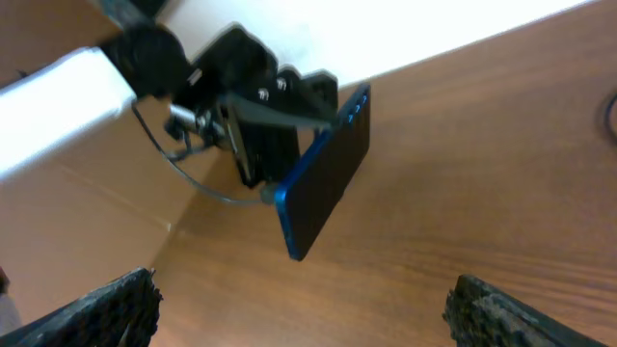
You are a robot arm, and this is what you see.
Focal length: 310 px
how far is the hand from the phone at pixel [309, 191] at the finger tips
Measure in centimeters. ~13.0cm
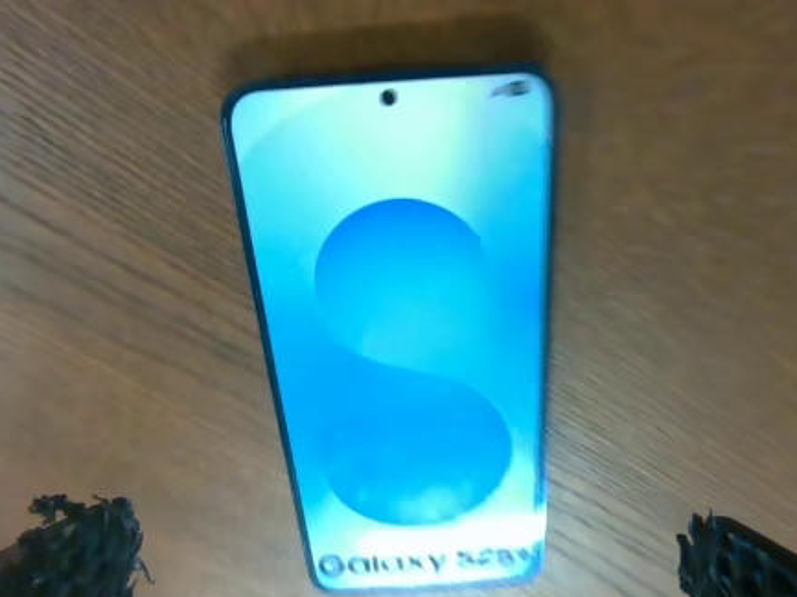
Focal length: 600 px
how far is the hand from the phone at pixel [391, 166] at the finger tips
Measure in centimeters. ~8.6cm
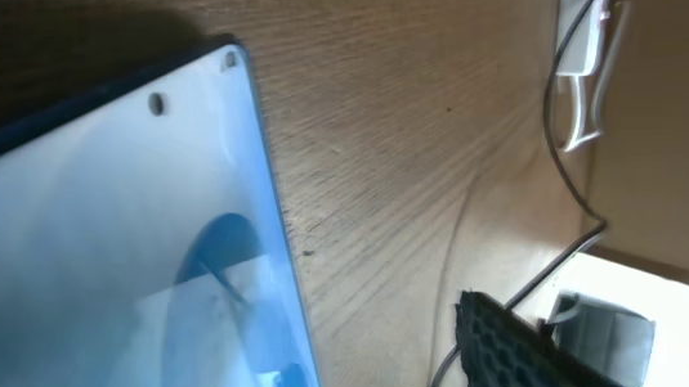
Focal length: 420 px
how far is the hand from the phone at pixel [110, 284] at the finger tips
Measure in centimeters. ~4.6cm
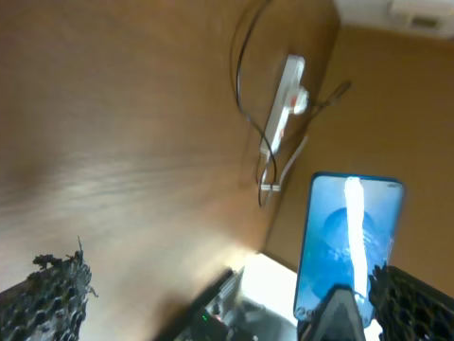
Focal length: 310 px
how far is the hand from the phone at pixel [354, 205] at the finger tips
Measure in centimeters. ~20.1cm
